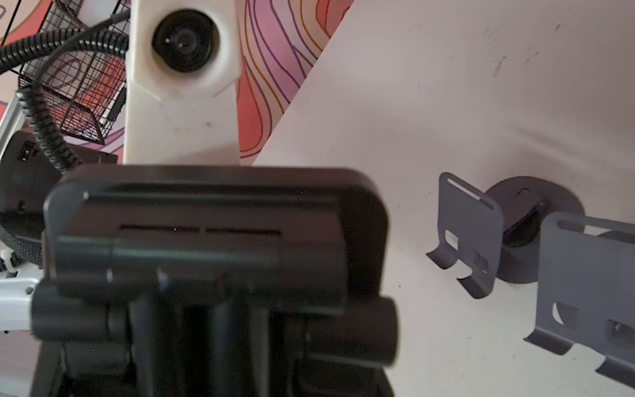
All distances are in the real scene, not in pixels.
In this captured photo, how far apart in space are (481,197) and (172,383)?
301 mm

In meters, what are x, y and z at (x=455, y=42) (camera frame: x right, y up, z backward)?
(0.148, 0.166, -0.536)

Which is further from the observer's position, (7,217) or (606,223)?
(606,223)

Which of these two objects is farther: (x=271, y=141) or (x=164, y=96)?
(x=271, y=141)

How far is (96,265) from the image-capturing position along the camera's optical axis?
68mm

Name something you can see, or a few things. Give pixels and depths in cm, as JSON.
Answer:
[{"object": "hinge barrel", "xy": [213, 319], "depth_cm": 7.5}]

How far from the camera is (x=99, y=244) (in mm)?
69

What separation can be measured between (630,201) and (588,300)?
100 millimetres

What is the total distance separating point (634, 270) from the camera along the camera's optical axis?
0.280 m

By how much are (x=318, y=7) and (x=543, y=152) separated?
0.473 metres

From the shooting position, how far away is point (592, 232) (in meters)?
0.305

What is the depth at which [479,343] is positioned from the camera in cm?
39.1

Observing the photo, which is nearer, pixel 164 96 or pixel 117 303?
pixel 117 303

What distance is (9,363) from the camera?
35.8 cm

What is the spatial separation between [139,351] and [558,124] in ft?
1.391

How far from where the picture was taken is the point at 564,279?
12.23 inches

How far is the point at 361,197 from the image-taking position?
3.50 inches

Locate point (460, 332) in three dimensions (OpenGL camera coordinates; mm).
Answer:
(114, -106, -404)
